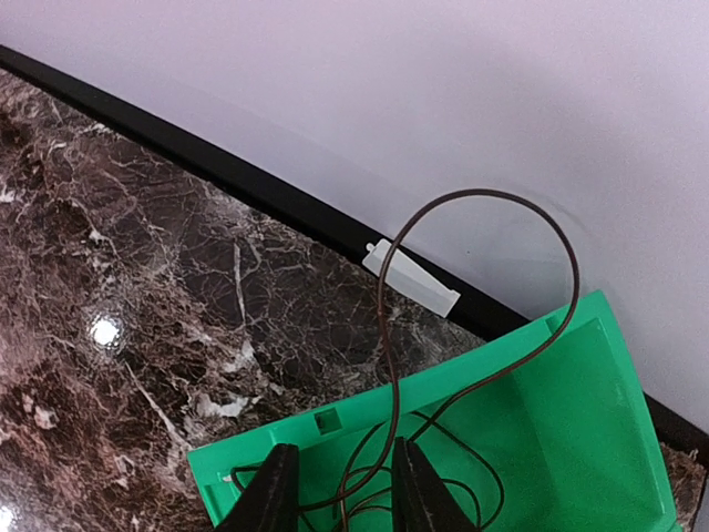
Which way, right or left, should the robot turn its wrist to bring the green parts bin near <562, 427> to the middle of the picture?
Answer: right
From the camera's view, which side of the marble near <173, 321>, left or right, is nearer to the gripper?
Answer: right
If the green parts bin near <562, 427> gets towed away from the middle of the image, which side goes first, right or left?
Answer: right
